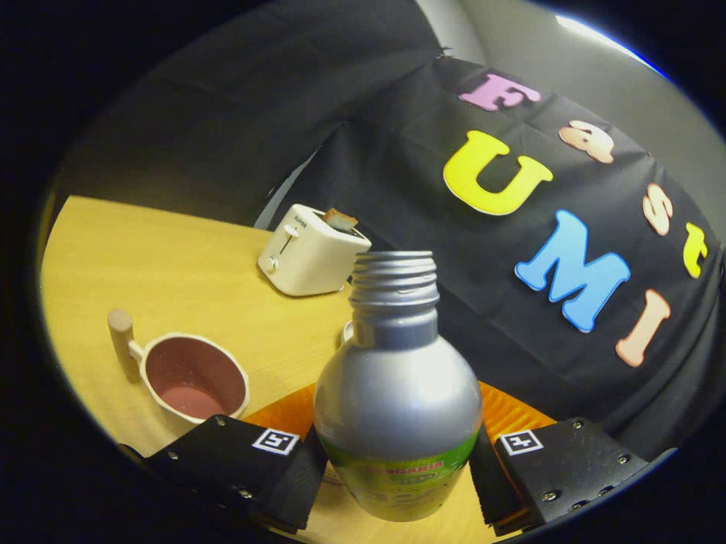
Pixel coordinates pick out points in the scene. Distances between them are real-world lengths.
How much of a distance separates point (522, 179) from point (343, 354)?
2.533 feet

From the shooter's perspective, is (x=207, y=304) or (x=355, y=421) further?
(x=207, y=304)

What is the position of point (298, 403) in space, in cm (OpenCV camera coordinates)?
(-3.5, 7.3, 10.4)

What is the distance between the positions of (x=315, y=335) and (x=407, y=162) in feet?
2.236

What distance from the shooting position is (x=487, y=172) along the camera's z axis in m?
0.632

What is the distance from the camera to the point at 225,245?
0.567 metres

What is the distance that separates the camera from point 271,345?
342mm

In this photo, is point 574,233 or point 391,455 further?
point 574,233

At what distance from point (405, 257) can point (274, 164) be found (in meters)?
0.957

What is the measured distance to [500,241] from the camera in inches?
23.62

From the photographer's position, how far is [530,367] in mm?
518

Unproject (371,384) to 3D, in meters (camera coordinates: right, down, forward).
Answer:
(0.002, 0.041, 0.071)

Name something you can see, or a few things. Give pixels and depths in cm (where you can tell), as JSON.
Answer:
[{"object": "silver bottle", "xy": [397, 393], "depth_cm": 6.7}, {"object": "pink-lined cream cup", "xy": [192, 375]}, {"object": "yellow wooden table", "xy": [172, 264]}, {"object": "orange ribbed coaster", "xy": [512, 417], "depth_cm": 7.6}]

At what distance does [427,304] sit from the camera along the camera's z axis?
7.7 cm

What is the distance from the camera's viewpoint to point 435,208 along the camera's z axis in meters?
0.693

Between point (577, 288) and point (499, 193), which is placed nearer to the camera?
point (577, 288)

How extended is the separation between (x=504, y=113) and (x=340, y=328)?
3.215ft

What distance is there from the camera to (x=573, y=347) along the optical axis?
0.467m
